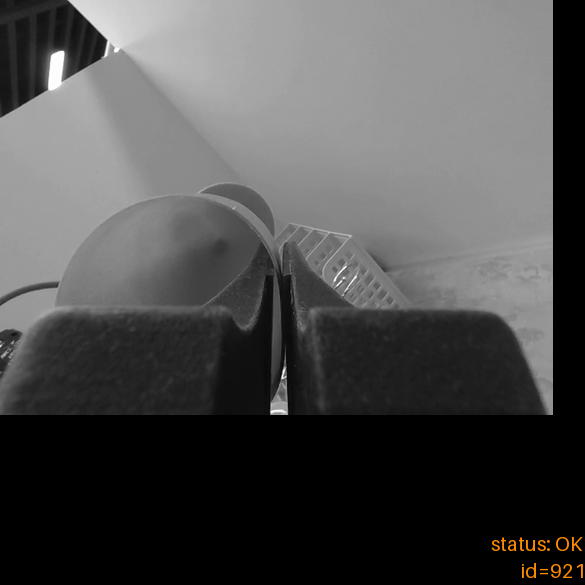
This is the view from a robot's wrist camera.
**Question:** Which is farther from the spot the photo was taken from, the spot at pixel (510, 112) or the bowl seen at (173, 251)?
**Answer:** the spot at pixel (510, 112)

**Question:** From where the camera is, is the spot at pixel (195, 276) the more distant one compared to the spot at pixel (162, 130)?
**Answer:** no

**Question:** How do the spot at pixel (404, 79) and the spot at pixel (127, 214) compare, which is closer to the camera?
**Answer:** the spot at pixel (127, 214)

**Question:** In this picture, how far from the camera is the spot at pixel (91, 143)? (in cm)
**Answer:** ~83.0 cm

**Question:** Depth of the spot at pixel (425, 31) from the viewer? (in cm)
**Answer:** ~52.3 cm

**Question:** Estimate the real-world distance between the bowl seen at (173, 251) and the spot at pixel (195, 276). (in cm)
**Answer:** ~1.7 cm

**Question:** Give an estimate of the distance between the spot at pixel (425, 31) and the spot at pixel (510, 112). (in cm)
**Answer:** ~18.8 cm

